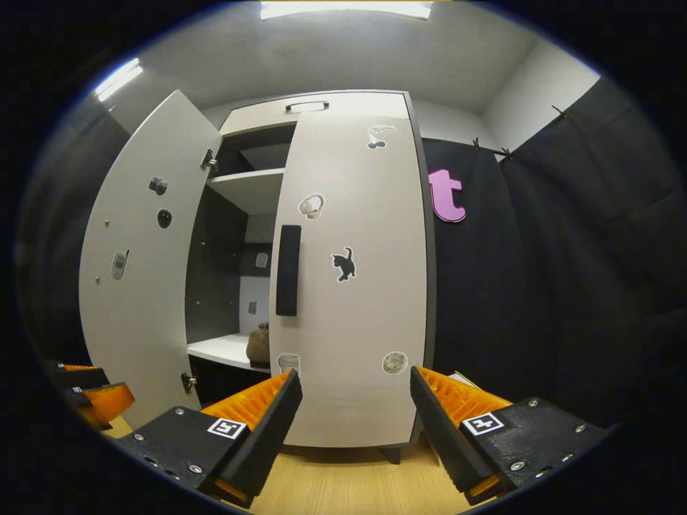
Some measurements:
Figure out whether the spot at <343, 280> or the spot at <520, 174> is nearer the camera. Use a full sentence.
Of the spot at <520, 174> and the spot at <343, 280>, nearest the camera position is the spot at <343, 280>.
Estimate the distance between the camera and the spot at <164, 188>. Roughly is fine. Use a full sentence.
The range from the camera to the spot at <164, 188> is 34 centimeters.
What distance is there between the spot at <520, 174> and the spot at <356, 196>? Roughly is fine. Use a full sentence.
distance from the spot at <520, 174> to the spot at <356, 196> is roughly 100 centimeters
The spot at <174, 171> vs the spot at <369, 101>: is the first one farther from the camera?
No.
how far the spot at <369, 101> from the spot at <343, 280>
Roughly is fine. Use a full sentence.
The vector from the spot at <369, 101> to the spot at <343, 280> has a length of 53 centimeters.
